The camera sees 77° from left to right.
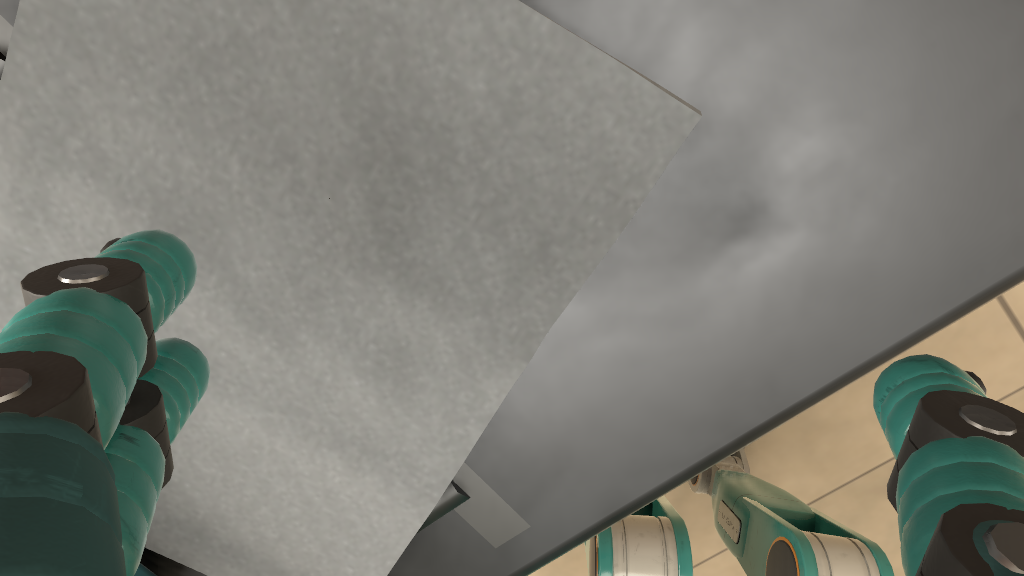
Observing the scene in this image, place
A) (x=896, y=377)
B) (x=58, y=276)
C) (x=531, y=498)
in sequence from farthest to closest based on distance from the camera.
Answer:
(x=531, y=498)
(x=896, y=377)
(x=58, y=276)

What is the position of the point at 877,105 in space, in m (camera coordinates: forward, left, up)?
(0.163, -0.092, 0.046)

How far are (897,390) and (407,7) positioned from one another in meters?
0.14

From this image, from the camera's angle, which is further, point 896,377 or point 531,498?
point 531,498

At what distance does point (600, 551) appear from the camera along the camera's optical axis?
663mm

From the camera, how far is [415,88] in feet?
0.54

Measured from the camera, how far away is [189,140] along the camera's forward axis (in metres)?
0.17

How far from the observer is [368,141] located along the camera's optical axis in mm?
169

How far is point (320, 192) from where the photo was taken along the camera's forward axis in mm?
175

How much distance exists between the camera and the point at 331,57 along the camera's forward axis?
16.1 centimetres

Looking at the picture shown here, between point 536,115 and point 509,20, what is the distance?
0.02 meters

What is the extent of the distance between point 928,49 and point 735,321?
8.3cm

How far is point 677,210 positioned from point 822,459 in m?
1.12

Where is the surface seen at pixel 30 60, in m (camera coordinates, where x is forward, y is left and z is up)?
(0.165, 0.123, 0.058)

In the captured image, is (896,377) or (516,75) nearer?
(896,377)

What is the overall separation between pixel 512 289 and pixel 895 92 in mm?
110

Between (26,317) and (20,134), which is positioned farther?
(20,134)

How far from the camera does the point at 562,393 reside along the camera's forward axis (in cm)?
20.0

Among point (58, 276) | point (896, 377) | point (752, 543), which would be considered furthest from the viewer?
point (752, 543)

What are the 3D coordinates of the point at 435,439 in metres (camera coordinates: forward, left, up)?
(0.204, 0.024, -0.048)

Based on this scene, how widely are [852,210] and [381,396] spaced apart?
14.5 centimetres

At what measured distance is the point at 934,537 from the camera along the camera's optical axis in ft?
0.25

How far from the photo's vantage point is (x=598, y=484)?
0.699 ft
